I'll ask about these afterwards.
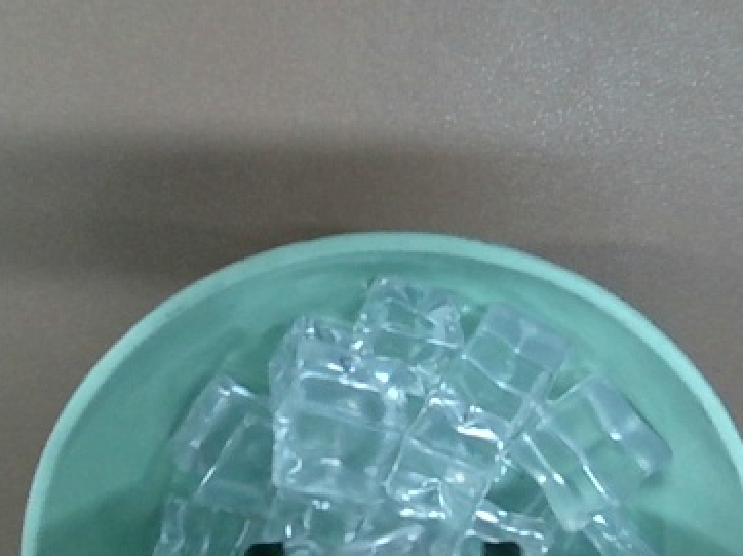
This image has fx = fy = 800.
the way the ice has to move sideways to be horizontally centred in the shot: left.
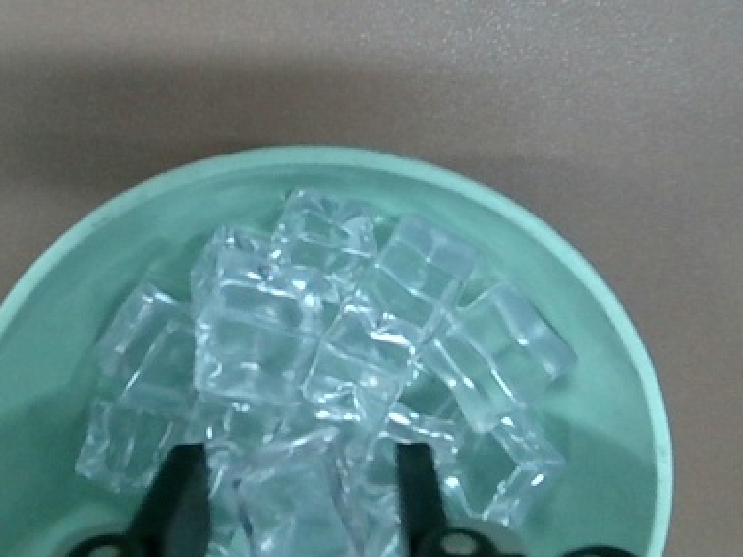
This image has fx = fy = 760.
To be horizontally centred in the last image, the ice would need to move left.
